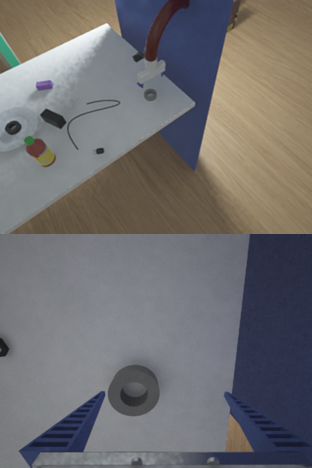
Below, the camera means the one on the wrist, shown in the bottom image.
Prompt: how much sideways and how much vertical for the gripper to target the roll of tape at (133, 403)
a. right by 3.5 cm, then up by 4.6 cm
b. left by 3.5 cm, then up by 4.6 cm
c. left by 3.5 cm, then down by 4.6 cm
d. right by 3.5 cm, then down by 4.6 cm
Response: c.

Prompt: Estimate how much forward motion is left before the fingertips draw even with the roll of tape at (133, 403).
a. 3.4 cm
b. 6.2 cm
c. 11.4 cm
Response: a.

